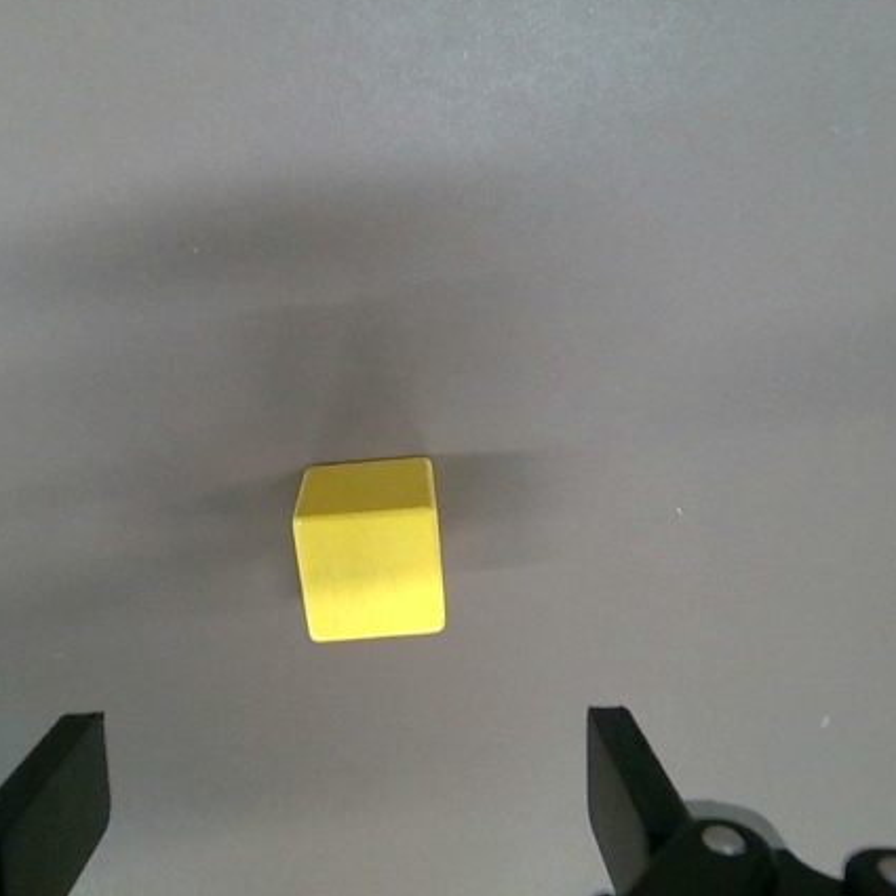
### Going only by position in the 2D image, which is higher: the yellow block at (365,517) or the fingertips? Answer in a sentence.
In the 2D image, the yellow block at (365,517) appears higher than the fingertips.

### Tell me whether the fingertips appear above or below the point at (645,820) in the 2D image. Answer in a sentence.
In the 2D image, the fingertips are above the point at (645,820).

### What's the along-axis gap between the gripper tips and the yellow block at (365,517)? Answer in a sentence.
Ignoring sideways offset, the yellow block at (365,517) is ahead of the fingertips along the tool axis by 0.117 m.

